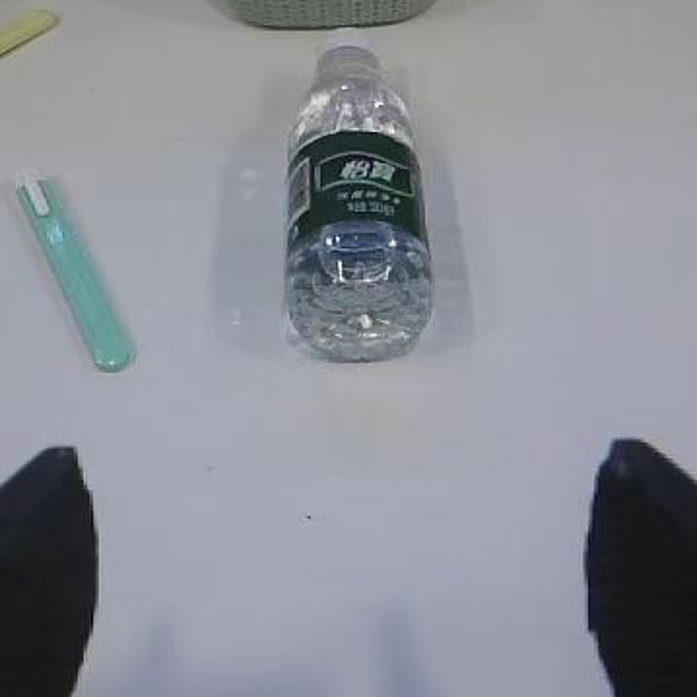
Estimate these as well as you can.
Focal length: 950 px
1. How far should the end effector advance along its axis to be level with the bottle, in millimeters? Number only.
259
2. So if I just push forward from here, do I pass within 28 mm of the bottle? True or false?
false
